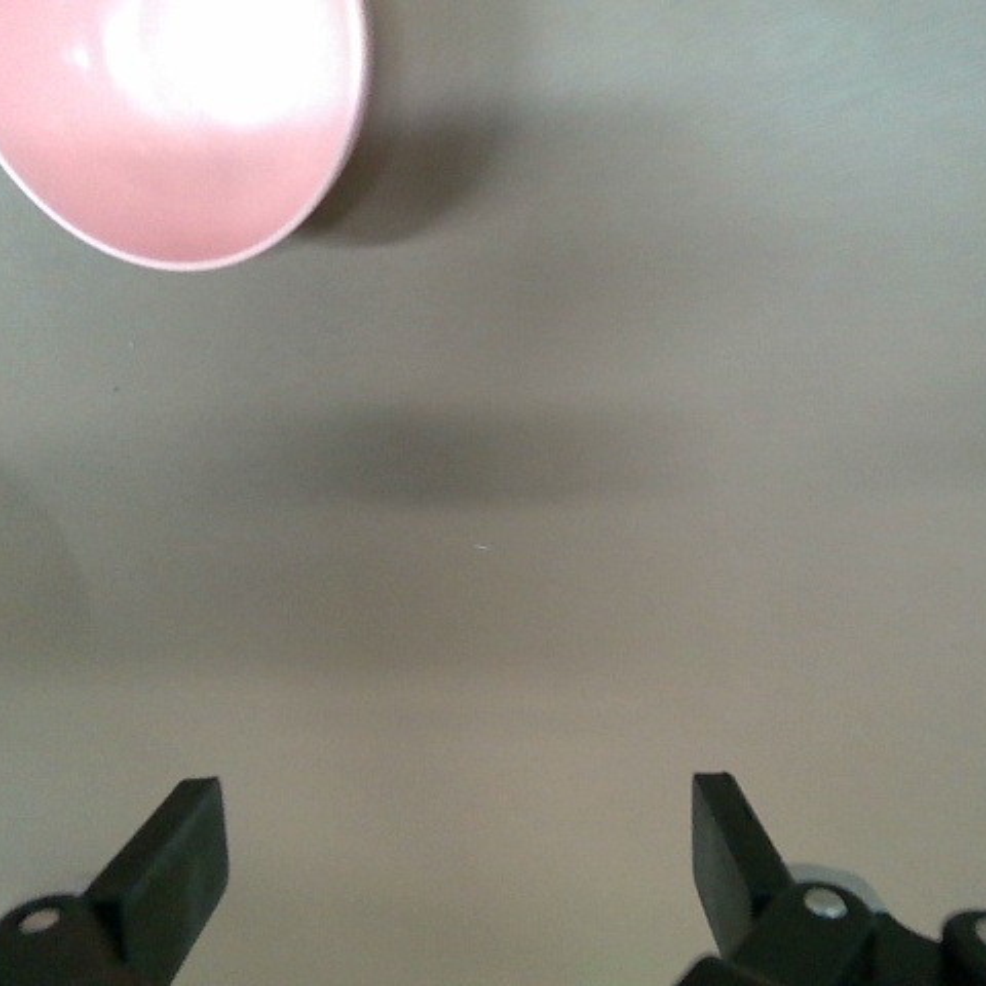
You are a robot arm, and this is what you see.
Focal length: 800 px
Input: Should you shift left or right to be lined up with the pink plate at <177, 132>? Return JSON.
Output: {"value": "left"}
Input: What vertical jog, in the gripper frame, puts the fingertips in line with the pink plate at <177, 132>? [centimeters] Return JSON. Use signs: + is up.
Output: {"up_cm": 17.8}
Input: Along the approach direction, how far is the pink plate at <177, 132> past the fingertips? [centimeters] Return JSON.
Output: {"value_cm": 14.8}
